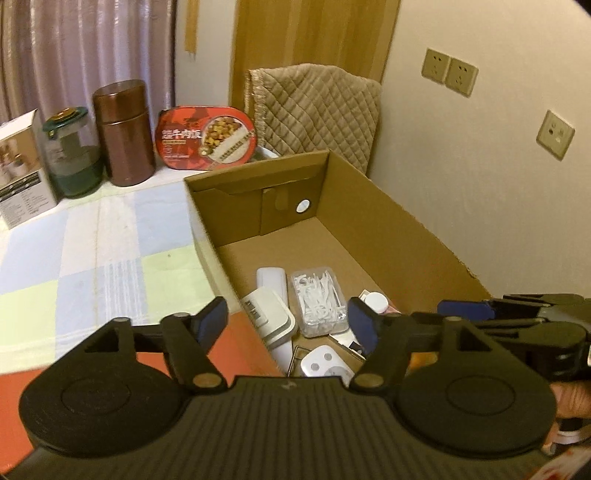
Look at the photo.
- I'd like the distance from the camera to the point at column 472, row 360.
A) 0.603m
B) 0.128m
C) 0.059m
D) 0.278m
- C
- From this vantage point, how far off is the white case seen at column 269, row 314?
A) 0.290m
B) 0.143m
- A
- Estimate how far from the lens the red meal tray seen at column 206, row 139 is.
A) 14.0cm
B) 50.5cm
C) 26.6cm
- B
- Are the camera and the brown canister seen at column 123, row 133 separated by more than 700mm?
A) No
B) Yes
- A
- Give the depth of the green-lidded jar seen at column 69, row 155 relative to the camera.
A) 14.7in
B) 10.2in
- A
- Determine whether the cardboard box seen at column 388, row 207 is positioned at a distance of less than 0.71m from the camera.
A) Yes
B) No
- A
